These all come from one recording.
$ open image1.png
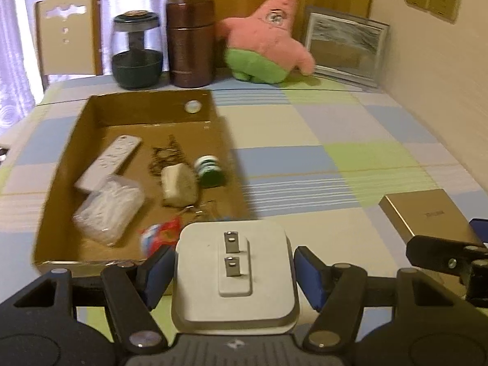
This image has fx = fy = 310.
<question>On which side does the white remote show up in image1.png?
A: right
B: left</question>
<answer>B</answer>
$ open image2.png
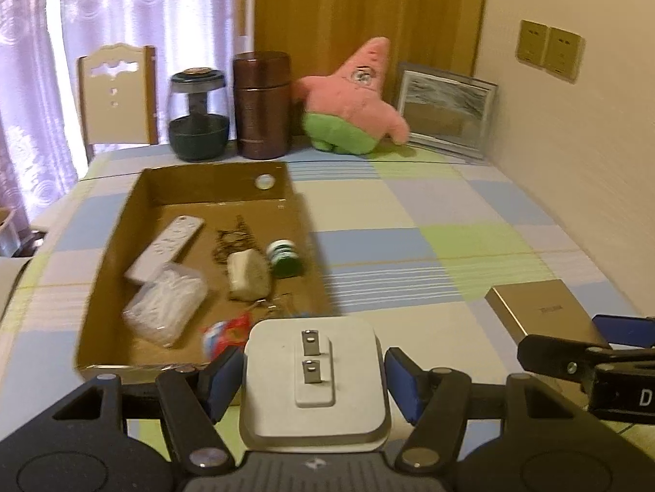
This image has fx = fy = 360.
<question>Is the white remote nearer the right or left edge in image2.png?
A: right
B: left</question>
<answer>B</answer>
